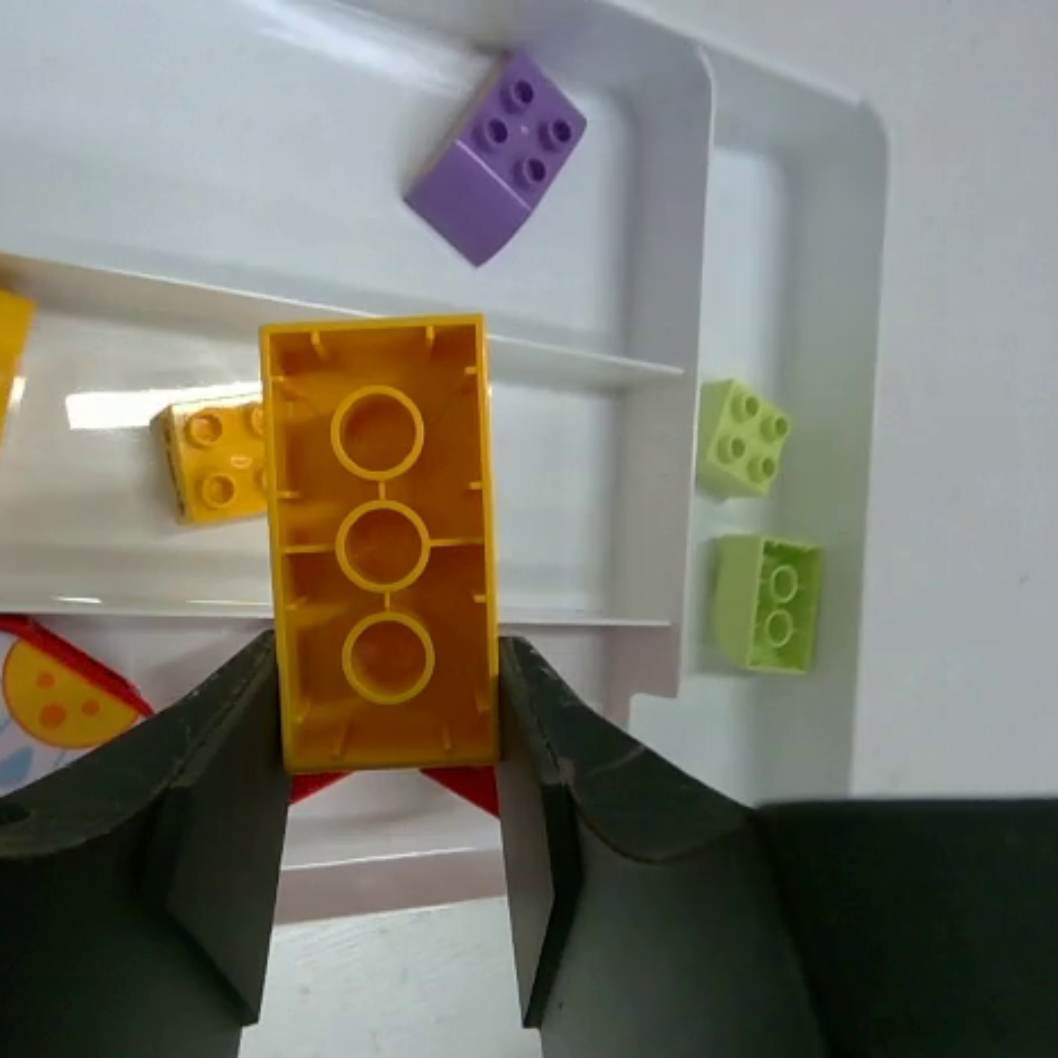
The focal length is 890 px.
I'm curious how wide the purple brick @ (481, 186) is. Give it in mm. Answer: Probably around 31 millimetres.
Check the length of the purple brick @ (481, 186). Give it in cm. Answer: I'd say 5.7 centimetres.
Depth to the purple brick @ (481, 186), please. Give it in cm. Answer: The purple brick @ (481, 186) sits about 26.1 centimetres away.
